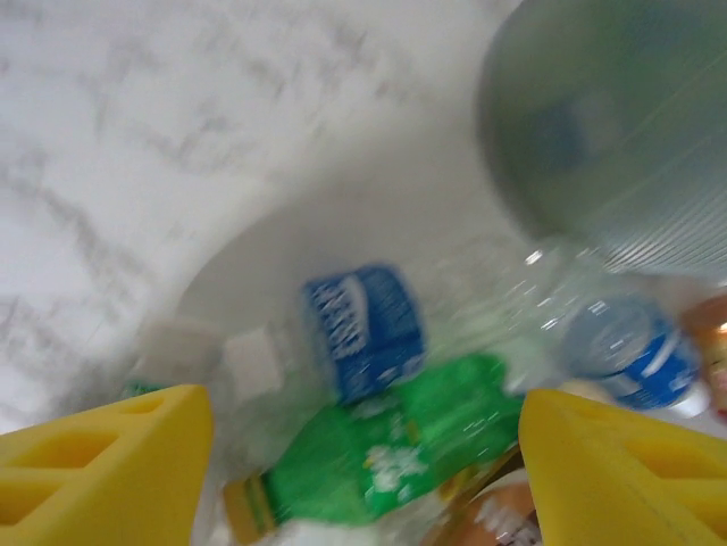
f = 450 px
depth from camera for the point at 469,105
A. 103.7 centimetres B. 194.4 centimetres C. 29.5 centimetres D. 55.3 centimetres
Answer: C.
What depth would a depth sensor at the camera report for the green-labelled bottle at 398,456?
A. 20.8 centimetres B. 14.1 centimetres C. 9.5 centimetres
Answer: A.
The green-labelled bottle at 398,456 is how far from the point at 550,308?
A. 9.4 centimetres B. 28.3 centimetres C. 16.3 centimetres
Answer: C.
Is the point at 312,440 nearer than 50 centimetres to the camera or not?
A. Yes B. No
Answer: A.
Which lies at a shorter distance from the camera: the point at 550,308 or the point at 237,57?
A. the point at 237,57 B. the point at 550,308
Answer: A.
